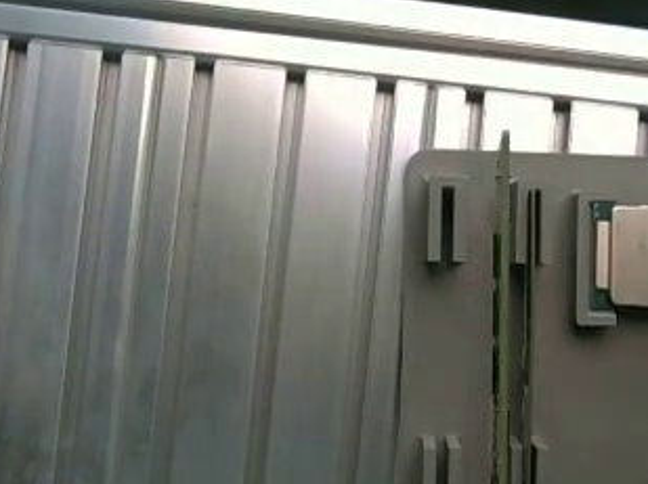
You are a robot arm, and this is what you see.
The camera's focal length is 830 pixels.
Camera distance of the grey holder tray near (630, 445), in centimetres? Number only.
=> 34.5
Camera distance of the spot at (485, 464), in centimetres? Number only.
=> 34.8
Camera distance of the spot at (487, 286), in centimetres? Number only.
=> 35.3
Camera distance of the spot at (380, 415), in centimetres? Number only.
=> 36.1
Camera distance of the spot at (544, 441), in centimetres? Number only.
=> 33.8
